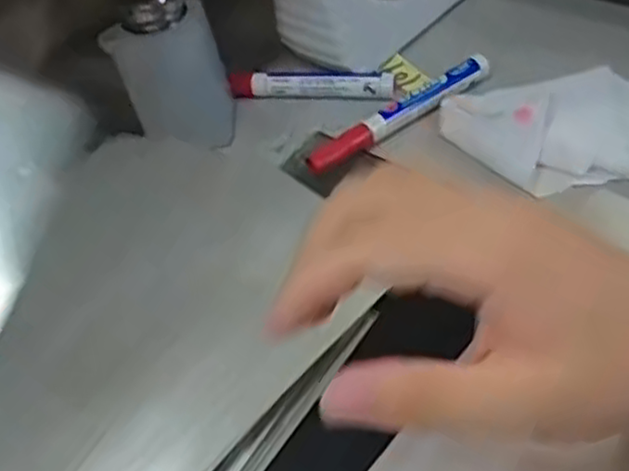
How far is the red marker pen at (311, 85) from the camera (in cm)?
49.5
